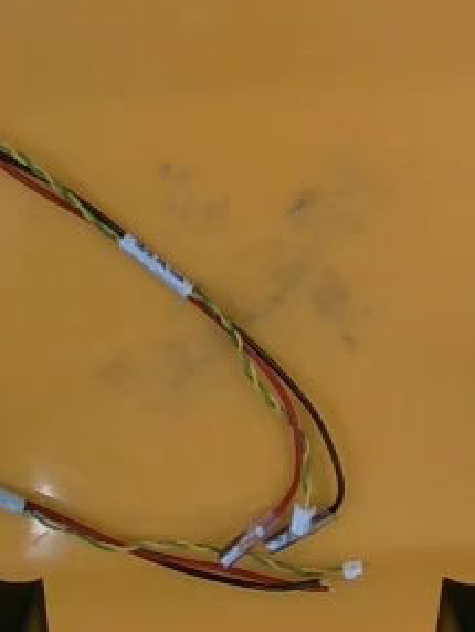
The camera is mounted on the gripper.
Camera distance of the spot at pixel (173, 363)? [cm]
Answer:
25.6
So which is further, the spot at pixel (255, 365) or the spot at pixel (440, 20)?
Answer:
spot at pixel (255, 365)
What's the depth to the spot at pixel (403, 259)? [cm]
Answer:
24.1
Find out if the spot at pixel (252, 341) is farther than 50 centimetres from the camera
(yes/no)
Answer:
no
